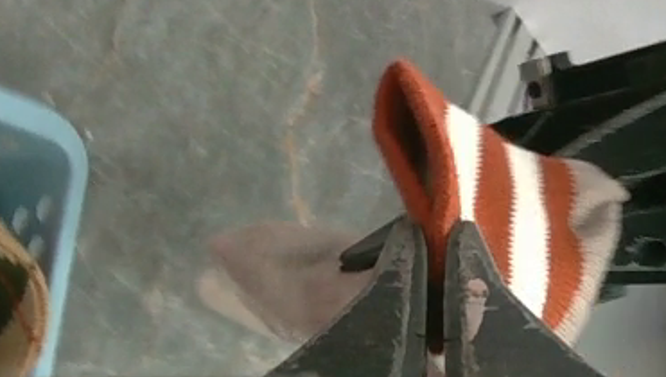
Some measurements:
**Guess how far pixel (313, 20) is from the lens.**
0.525 m

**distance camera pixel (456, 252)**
0.122 m

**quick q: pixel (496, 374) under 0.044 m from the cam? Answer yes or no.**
no

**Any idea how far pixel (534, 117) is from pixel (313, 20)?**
0.307 m

